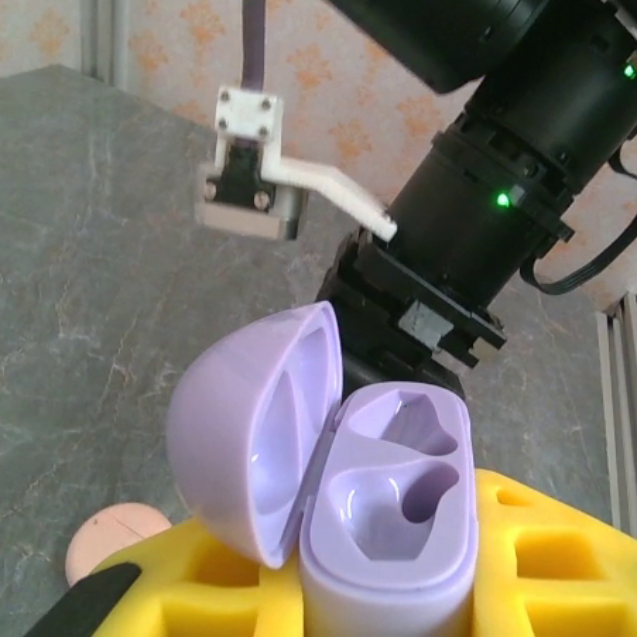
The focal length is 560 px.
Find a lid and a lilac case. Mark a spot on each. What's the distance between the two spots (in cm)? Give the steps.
Lid: at (252, 410), depth ≈ 5.8 cm
Lilac case: at (367, 480), depth ≈ 7.0 cm
Offset across the image ≈ 1.6 cm
Depth offset = 7.0 - 5.8 = 1.2 cm
Distance = √(offset across the image² + depth offset²) = √(1.6² + 1.2²) = 2.0 cm
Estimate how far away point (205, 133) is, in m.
0.651
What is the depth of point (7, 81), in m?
0.602
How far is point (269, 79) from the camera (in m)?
0.674
